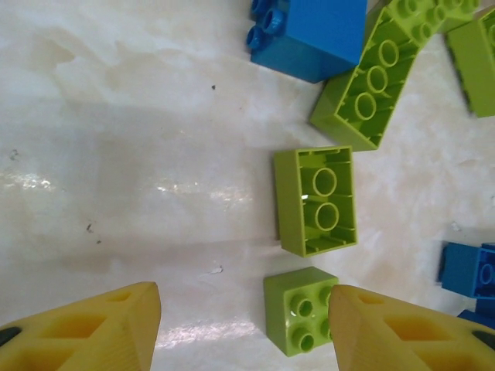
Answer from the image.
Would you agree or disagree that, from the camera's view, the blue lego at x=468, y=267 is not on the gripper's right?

disagree

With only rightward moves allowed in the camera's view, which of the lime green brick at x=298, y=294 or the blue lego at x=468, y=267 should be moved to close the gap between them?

the lime green brick

